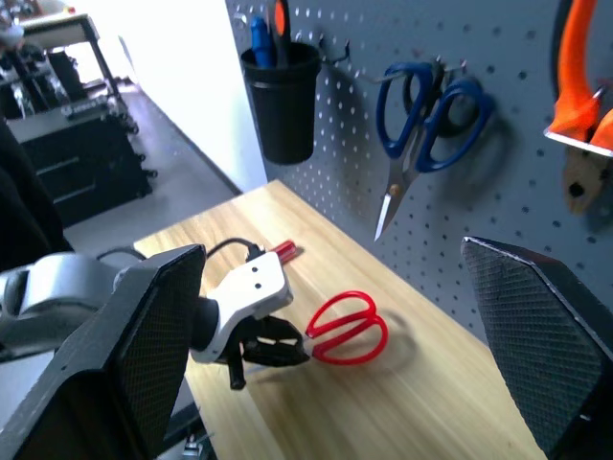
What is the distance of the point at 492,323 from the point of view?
0.090m

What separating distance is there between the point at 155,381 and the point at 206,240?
0.592 metres

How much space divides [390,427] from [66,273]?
0.314 meters

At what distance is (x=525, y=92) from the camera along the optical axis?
0.242 metres

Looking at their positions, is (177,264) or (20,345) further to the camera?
(20,345)

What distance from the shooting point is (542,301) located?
0.071 m

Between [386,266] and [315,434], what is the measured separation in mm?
240

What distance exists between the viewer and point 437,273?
431 mm

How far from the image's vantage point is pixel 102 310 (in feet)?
0.222

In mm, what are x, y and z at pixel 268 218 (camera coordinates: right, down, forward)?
(-58, -20, 666)

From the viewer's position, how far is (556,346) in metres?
0.067

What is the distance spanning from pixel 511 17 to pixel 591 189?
114 mm

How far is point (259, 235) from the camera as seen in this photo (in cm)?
63.0

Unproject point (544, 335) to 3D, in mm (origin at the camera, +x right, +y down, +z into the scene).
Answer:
(46, 20, 71)

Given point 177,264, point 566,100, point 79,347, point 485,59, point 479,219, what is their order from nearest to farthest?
point 79,347 < point 177,264 < point 566,100 < point 485,59 < point 479,219

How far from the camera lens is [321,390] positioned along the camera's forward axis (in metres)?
0.400

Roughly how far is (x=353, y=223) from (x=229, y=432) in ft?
1.037

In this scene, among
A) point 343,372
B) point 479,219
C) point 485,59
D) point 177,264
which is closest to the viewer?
point 177,264

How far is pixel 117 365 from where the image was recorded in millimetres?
59

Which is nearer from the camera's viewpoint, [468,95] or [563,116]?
[563,116]

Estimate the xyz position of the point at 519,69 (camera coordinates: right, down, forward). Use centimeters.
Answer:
(13.9, -10.2, 23.9)

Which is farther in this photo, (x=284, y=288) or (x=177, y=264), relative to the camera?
(x=284, y=288)

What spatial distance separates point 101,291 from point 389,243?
339 millimetres
